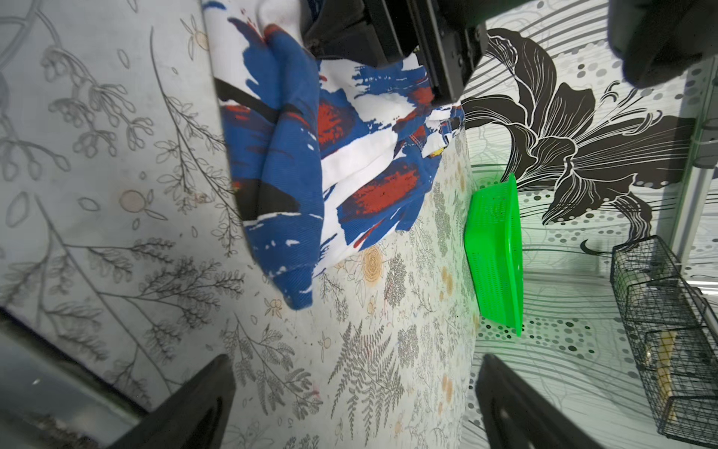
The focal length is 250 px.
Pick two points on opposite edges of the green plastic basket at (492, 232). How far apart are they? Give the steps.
True span ≈ 34.5 cm
Opposite edges: (489, 187), (498, 322)
Span in the image = sqrt((498 - 489)^2 + (322 - 187)^2) = 135 px
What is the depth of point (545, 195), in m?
0.694
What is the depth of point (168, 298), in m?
0.123
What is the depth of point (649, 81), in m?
0.133
